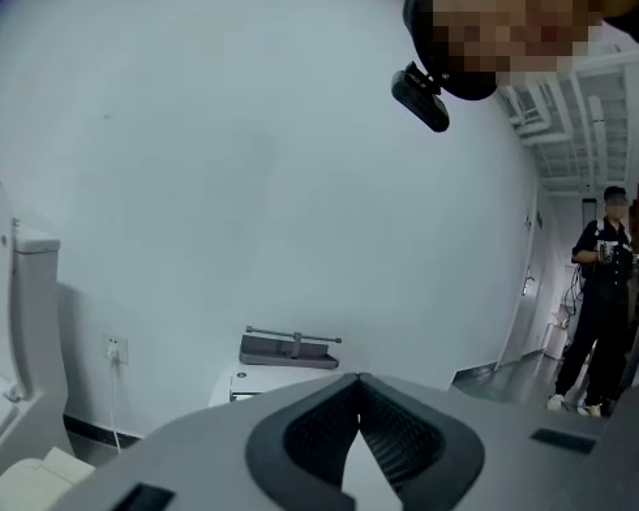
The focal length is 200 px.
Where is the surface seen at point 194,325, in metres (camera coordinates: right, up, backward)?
(-0.347, -0.180, -0.486)

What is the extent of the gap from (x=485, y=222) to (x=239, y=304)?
1340 mm

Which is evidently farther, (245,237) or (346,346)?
(346,346)

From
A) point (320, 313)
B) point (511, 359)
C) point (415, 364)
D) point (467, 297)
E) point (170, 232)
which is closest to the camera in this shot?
point (170, 232)

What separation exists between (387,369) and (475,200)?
1022 millimetres

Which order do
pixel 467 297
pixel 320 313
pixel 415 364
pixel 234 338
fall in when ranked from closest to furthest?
pixel 234 338, pixel 320 313, pixel 415 364, pixel 467 297

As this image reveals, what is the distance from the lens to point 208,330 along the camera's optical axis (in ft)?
1.636

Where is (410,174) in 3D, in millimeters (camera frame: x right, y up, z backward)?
(346, 332, -707)

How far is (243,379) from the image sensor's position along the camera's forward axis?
1.262 feet

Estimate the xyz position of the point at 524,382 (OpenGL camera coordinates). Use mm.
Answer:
(2105, -1286, -1109)

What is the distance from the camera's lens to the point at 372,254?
2.178ft

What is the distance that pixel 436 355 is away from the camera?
0.847 meters

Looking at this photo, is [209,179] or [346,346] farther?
[346,346]

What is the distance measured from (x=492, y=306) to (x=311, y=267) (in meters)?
1.388

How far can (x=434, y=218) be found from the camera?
0.768 metres

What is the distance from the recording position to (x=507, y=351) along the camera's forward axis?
1.367 metres

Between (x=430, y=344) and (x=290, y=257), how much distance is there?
81.3cm

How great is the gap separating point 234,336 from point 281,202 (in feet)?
1.317

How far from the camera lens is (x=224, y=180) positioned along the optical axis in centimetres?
50.0

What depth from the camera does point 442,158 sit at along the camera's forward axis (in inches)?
30.53

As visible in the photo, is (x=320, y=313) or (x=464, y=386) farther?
(x=464, y=386)

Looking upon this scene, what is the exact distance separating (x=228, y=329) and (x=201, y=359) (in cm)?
12.6

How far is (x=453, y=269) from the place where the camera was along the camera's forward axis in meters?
0.837
